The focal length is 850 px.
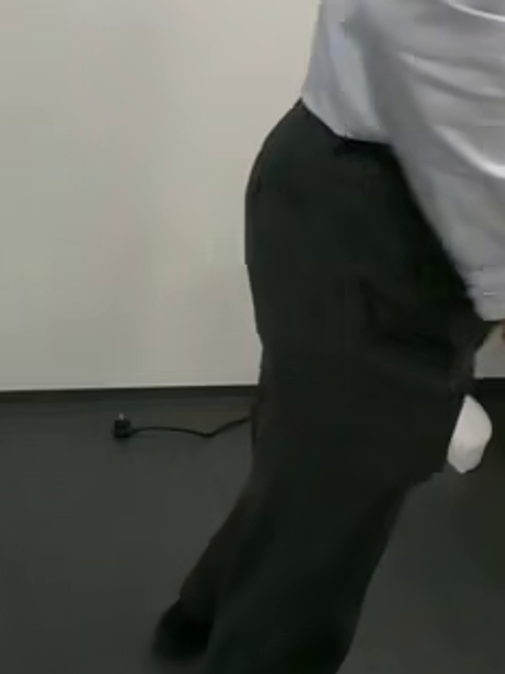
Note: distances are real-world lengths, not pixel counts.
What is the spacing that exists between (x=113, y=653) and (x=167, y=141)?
3.299 ft

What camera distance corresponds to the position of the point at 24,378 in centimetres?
197.6

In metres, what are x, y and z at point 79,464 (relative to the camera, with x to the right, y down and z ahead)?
(-0.379, 0.284, 1.877)

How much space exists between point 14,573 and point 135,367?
2.080 ft

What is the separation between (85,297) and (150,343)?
203mm

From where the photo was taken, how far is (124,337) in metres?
2.00

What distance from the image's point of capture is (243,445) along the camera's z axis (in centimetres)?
208.4

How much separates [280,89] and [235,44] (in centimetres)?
13.7

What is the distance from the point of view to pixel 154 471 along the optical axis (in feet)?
6.28

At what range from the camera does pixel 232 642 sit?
80.0 centimetres

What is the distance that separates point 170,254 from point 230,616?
1223 mm

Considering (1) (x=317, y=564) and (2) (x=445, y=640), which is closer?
(1) (x=317, y=564)

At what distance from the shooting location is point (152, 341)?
2.04 metres

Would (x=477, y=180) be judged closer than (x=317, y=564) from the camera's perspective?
Yes

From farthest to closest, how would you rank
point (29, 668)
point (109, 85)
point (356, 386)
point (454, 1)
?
point (109, 85) > point (29, 668) > point (356, 386) > point (454, 1)

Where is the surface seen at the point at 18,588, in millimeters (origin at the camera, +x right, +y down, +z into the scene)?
(-423, 457, 1533)

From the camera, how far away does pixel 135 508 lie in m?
1.80

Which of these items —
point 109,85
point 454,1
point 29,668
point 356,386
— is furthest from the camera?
point 109,85

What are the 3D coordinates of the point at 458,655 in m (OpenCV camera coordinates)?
(0.398, 0.619, 1.585)

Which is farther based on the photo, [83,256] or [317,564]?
[83,256]

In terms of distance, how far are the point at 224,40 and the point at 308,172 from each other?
117.0 cm

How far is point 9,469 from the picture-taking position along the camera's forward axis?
1.81m

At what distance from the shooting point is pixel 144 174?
180.6cm
